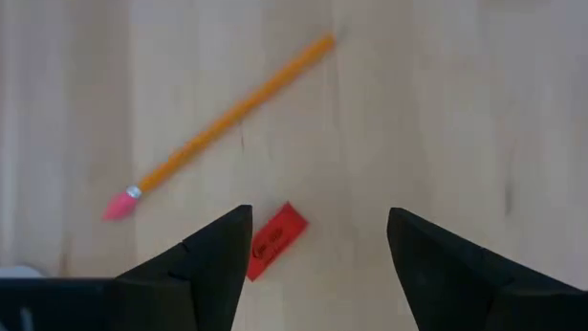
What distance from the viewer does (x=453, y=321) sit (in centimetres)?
7.0

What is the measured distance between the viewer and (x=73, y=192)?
205 mm

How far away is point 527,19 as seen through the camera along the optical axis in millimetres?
199

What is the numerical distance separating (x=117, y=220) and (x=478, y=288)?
209mm

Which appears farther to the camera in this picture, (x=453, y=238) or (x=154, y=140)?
(x=154, y=140)

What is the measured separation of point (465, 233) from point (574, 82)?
0.12 m

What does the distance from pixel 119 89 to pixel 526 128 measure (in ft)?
0.88

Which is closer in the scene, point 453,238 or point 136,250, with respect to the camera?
point 453,238

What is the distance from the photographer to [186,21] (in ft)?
0.70

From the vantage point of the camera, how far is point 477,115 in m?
0.20

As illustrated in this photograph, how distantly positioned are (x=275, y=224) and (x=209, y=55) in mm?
121

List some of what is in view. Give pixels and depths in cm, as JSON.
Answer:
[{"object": "small red eraser", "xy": [273, 238], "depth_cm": 19.2}, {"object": "orange pencil", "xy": [225, 122], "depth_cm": 20.2}]

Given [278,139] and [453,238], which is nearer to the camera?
[453,238]

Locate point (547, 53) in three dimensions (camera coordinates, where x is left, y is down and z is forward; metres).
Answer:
(-0.162, -0.072, 0.197)

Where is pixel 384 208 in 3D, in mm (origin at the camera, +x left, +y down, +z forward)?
(-57, 27, 194)

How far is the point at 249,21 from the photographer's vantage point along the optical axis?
0.21 meters

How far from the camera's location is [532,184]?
0.19m

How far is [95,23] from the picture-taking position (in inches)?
8.49
